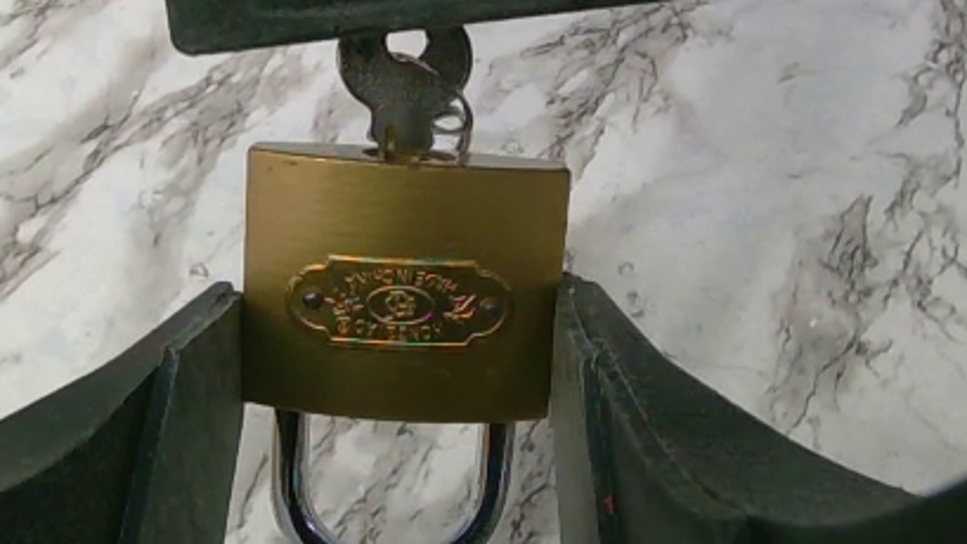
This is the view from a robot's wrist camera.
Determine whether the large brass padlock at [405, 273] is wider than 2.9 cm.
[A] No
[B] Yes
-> B
